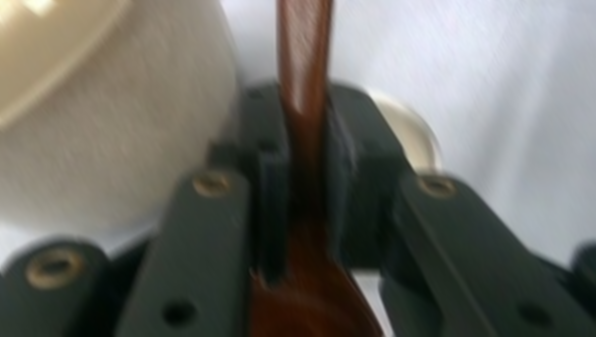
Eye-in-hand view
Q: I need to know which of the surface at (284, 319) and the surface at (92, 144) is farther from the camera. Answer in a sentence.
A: The more distant is the surface at (92, 144).
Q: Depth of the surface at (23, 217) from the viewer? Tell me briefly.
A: About 18.4 cm.
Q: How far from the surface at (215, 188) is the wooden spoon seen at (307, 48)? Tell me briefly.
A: About 3.8 cm, straight-line.
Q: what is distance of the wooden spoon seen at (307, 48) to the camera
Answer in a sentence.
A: That's 9.8 cm.
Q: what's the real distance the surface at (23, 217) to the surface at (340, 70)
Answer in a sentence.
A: I get 17.7 cm.
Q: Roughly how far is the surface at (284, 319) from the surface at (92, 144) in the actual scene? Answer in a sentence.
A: It's about 10.5 cm.
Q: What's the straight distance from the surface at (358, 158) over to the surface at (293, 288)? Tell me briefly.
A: Somewhere around 3.5 cm.
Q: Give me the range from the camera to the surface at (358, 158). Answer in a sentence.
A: The depth is 8.5 cm.
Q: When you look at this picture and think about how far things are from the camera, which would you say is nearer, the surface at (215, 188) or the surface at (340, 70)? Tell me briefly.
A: Closer: the surface at (215, 188)
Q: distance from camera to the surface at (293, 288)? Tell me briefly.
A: About 10.1 cm.
